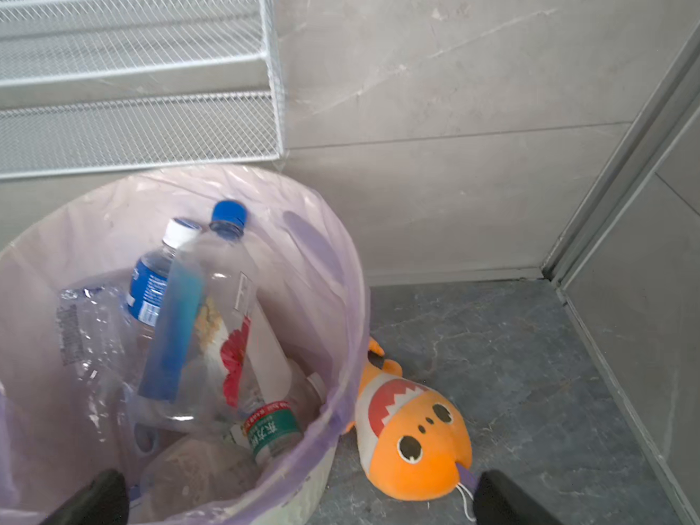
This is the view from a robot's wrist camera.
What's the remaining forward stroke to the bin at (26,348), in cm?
The bin at (26,348) is 16 cm ahead.
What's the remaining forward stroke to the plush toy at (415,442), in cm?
The plush toy at (415,442) is 18 cm ahead.
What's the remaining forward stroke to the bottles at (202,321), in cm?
The bottles at (202,321) is 21 cm ahead.
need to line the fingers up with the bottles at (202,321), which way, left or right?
Easy: left.
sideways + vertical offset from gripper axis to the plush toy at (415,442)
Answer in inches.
Go 4 in to the right and 8 in down.
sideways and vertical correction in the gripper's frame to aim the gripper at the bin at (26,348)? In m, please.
The in-plane displacement from the gripper axis to the bin at (26,348) amounts to 0.20 m to the left and 0.08 m down.
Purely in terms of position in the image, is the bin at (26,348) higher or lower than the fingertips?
The bin at (26,348) is higher in the image.
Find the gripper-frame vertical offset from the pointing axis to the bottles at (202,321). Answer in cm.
In the gripper frame, the vertical correction needed to align with the bottles at (202,321) is 8 cm down.
